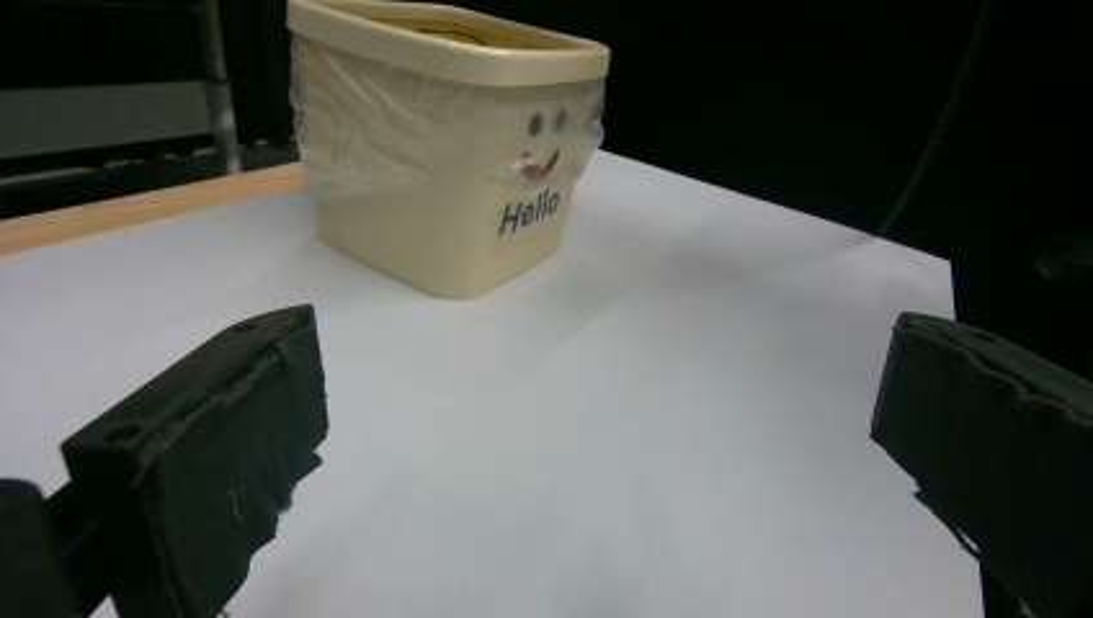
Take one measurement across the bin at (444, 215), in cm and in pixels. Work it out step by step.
Actual size ≈ 19.1 cm
Edges: (297, 137), (587, 166)
Size in pixels = √((587 − 297)² + (166 − 137)²) = 291 px
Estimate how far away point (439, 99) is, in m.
0.289
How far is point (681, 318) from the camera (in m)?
0.376
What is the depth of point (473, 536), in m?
0.210
